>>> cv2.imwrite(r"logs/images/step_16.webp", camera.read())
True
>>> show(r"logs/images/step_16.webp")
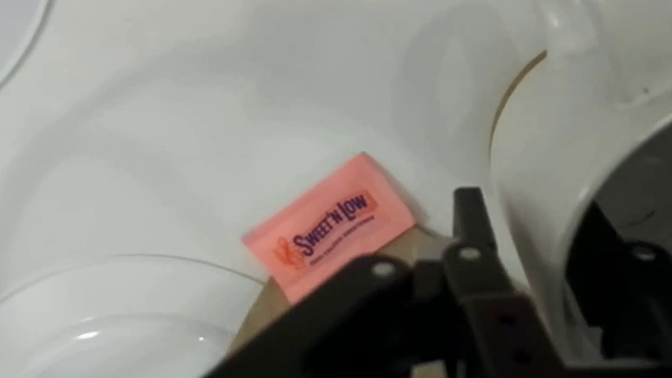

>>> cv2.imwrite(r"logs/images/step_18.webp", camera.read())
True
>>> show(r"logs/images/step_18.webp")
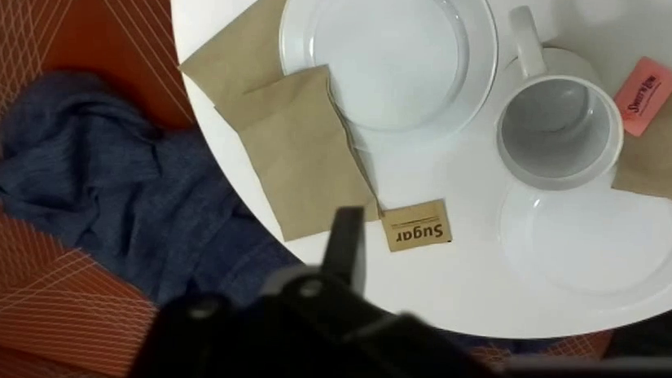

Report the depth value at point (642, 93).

471mm

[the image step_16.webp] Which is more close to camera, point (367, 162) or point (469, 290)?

point (469, 290)

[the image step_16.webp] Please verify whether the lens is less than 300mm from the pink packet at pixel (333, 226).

yes

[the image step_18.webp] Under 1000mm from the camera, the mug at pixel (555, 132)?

yes

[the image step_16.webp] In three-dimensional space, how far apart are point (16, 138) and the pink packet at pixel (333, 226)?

121mm

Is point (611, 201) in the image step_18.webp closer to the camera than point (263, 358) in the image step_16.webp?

no

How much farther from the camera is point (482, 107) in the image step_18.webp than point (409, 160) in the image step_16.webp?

281mm

